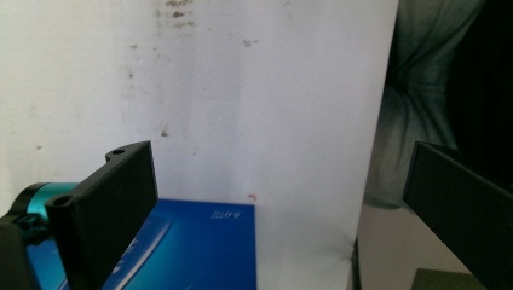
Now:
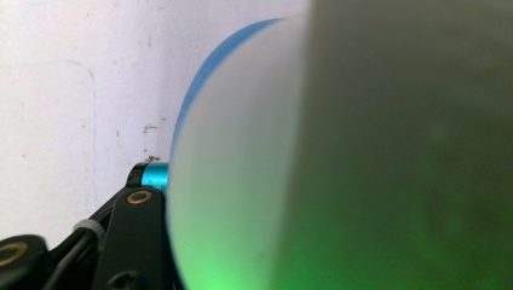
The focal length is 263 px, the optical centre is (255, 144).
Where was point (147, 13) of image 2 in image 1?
out of view
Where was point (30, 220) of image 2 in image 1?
[56, 15]
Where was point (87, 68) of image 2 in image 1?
out of view
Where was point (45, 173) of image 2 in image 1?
out of view
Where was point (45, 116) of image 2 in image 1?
out of view
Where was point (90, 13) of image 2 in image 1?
out of view
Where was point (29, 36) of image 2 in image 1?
out of view
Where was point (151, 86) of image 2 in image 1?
out of view
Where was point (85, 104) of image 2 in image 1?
out of view
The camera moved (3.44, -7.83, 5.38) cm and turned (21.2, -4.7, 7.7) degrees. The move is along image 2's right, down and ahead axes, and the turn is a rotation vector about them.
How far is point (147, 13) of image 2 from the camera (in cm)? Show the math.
In image 1: out of view, so can't triangulate
Depth by eye ~ 29.5 cm
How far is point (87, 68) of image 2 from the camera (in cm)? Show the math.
In image 1: out of view, so can't triangulate
Depth by eye ~ 29.0 cm
